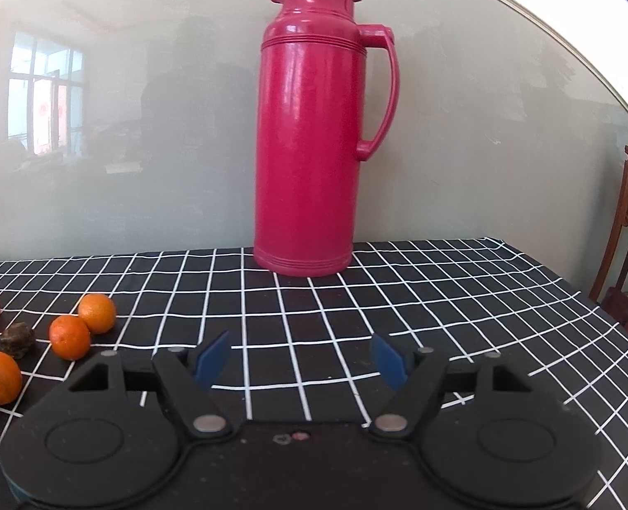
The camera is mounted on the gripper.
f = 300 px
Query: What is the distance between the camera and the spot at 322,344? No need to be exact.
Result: 26 cm
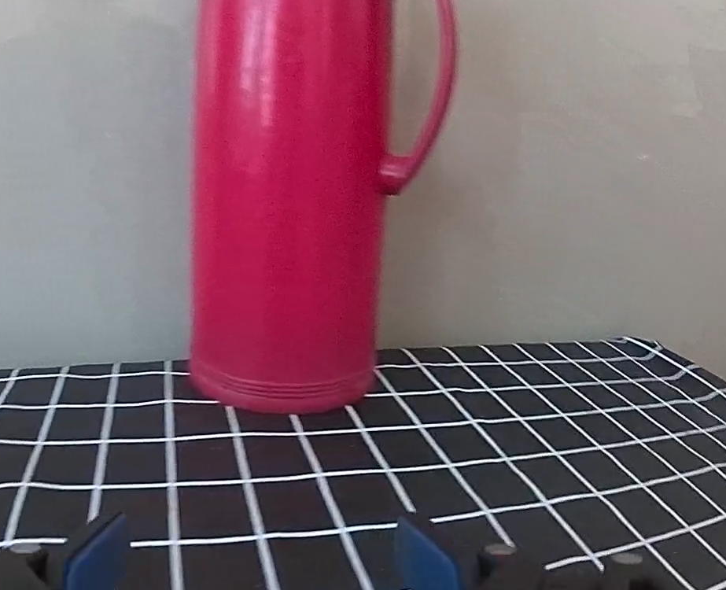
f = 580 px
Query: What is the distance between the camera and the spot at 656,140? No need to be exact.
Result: 58 cm
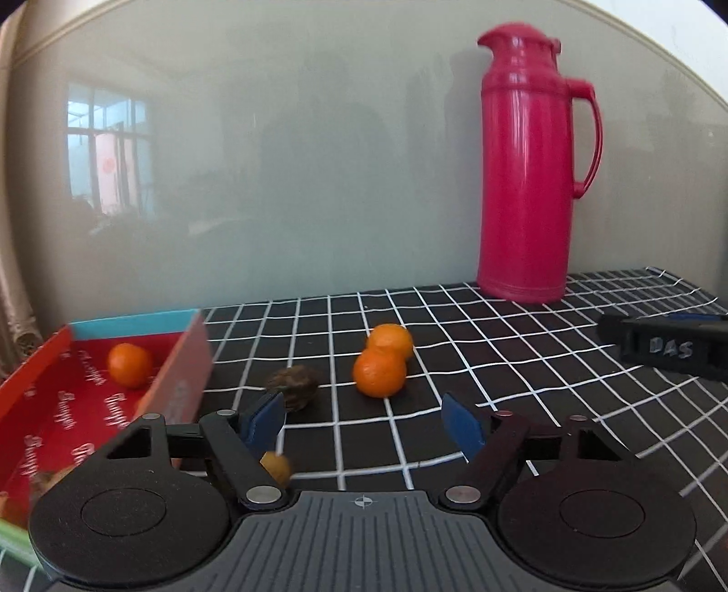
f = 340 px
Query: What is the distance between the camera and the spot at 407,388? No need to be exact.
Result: 27 cm
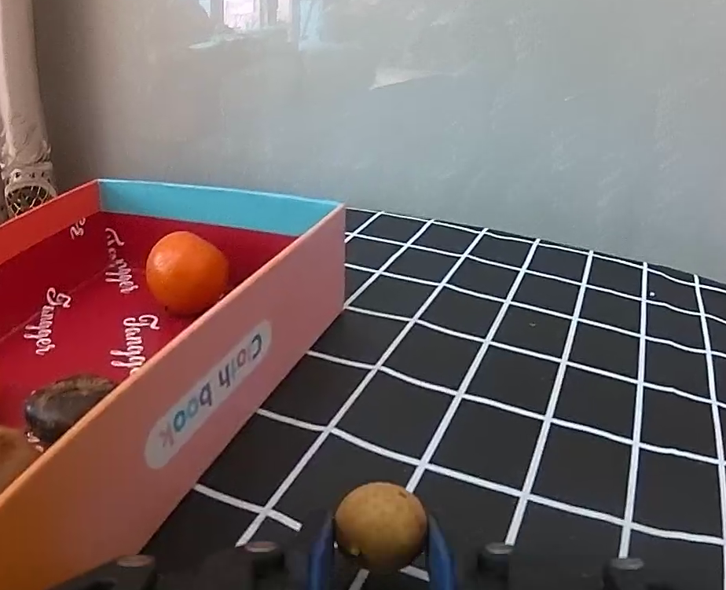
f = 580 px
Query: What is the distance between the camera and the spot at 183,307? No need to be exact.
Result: 29 cm
